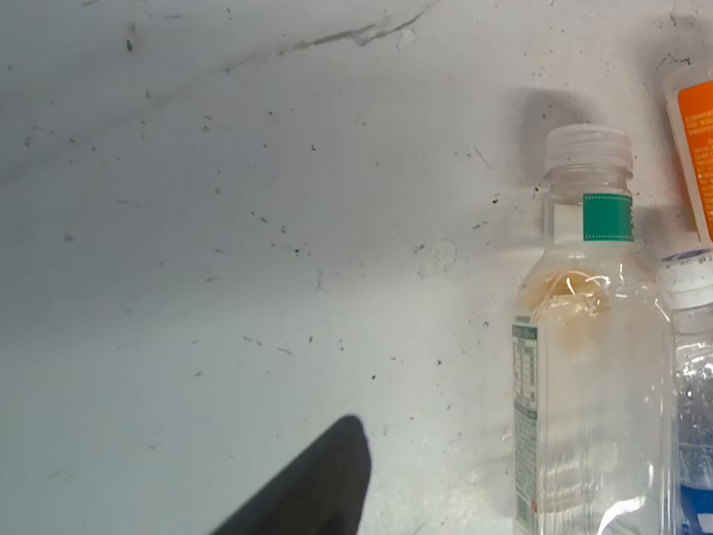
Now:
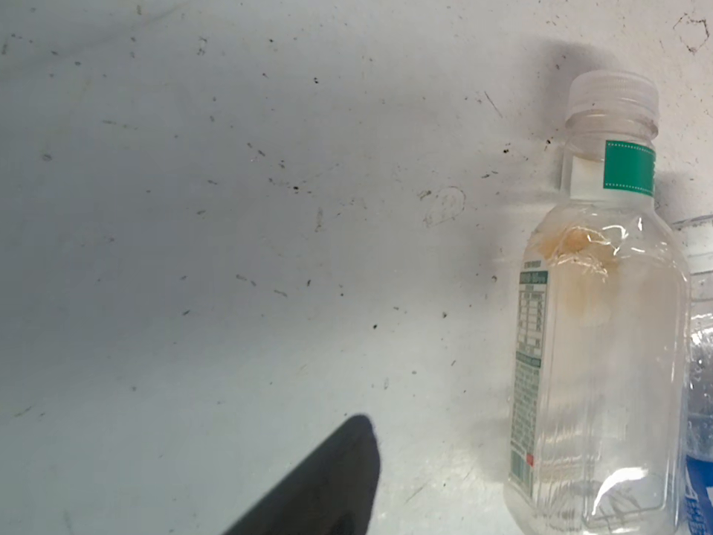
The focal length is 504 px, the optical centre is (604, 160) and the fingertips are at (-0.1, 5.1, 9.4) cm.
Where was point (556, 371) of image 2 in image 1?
[551, 408]
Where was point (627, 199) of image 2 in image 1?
[608, 247]
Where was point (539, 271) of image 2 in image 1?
[529, 326]
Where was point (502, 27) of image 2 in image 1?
[489, 82]
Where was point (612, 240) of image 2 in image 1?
[598, 284]
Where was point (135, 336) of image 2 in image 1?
[151, 400]
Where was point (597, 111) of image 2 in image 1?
[573, 165]
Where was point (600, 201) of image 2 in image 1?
[584, 247]
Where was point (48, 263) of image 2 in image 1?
[69, 337]
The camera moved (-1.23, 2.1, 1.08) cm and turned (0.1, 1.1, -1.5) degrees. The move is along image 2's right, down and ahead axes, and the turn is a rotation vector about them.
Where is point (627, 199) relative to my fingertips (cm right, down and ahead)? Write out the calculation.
Match in image 1: (608, 247)
Lens distortion: small
Without the rotation = (608, 247) rotated by (-0.1, -1.1, 1.5) degrees = (596, 248)
Shift in y = 248 - 199 = 49 px
Pixels from centre = 248 - 160 = 88 px
Depth = (focal length * move down - pixels from centre * move ahead) / shift = (504 * 2.1 - 88 * 1.08) / 49 = (1058.4 - 95.04) / 49 = 963.36 / 49 = 19.7 cm
Right of the camera = (x - centre x) * depth / focal length = (627 - 604) * 19.7 / 504 = 0.9 cm
Down from the camera = (y - centre y) * depth / focal length = (199 - 160) * 19.7 / 504 = 1.5 cm
From the fingertips = (right, down, depth) - fingertips = (0.9, 1.5, 19.7) - (-0.1, 5.1, 9.4) = (1.0, -3.6, 10.3) cm
Between the fingers? no
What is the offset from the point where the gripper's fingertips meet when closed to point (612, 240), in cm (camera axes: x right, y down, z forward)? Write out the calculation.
Match in image 1: (598, 284)
Lens distortion: small, but non-square pixels can throw off triangulation
Depth ≈ 19.0 cm
Right of the camera ≈ 0.3 cm
Down from the camera ≈ 2.8 cm
From the fingertips = (right, down, depth) - fingertips = (0.3, 2.8, 19.0) - (-0.1, 5.1, 9.4) = (0.4, -2.3, 9.6) cm
Between the fingers? no
